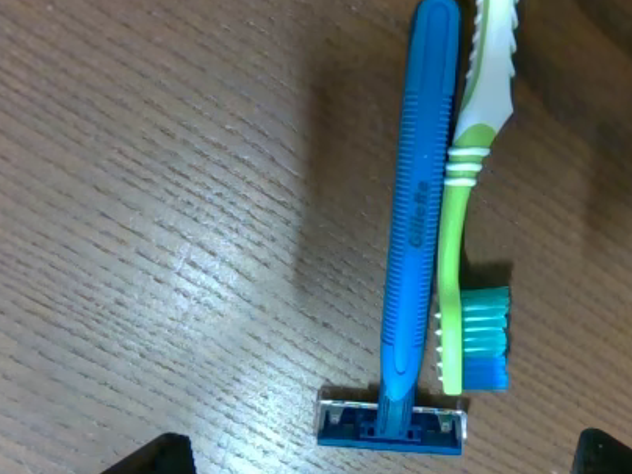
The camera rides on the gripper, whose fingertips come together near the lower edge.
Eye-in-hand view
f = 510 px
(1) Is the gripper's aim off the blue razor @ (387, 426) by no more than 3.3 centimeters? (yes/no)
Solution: yes
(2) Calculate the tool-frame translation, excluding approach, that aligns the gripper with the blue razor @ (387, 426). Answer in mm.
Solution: right 5 millimeters; down 20 millimeters
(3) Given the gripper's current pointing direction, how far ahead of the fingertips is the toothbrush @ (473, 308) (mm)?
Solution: around 39 millimeters
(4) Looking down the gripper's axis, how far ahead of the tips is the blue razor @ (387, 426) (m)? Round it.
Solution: around 0.03 meters
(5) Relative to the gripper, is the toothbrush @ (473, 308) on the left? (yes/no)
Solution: no
